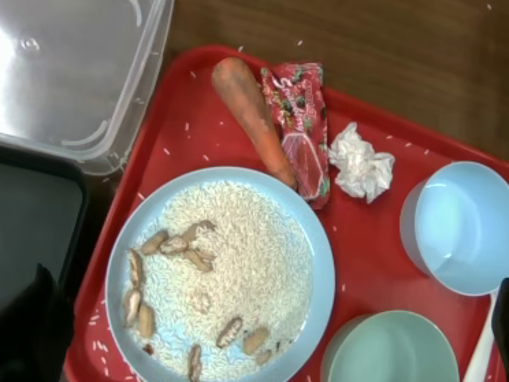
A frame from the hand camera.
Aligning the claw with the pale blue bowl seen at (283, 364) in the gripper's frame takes 0.1 cm right and 25.2 cm down.
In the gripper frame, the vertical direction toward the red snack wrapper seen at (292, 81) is down.
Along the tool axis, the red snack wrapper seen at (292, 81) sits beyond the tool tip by 31.6 cm.
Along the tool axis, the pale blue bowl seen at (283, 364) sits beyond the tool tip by 17.8 cm.
